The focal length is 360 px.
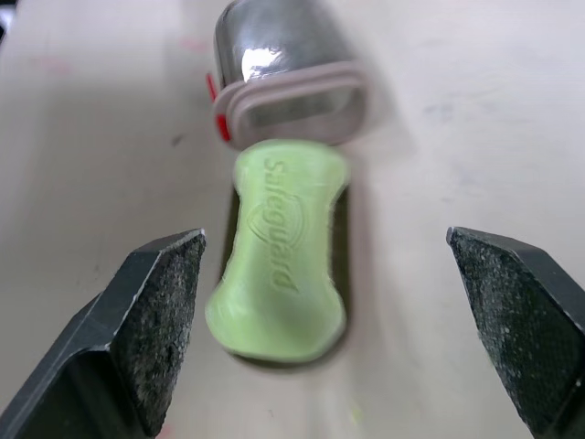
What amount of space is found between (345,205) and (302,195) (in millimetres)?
35

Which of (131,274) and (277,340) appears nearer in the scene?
(131,274)

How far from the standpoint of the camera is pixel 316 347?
0.396 feet

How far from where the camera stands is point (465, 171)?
180 millimetres

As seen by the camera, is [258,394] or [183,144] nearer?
[258,394]

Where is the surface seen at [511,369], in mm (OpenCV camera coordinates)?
(46, 32, 75)

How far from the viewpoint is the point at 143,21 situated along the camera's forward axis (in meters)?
0.24

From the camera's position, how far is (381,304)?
0.15m

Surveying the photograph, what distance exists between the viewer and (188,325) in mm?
86

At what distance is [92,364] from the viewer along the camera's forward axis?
5.5 centimetres

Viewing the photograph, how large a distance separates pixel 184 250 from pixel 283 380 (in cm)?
7.4

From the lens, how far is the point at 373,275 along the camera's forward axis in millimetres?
154

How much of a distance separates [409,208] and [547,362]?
0.11 m

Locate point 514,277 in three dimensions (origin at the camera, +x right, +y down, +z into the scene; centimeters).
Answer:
(4.5, 1.2, 7.3)

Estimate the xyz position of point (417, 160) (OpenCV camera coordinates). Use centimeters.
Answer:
(6.3, -3.1, 18.3)

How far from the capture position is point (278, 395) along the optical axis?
13.1 centimetres

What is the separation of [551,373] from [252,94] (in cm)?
13.7

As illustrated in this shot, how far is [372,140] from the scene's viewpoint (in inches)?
7.38

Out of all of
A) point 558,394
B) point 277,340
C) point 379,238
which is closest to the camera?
point 558,394

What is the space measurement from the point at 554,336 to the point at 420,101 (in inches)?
6.67

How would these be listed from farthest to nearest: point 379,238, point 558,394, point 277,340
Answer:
point 379,238, point 277,340, point 558,394

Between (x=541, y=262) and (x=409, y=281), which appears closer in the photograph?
(x=541, y=262)

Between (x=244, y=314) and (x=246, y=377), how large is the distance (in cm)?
3.0
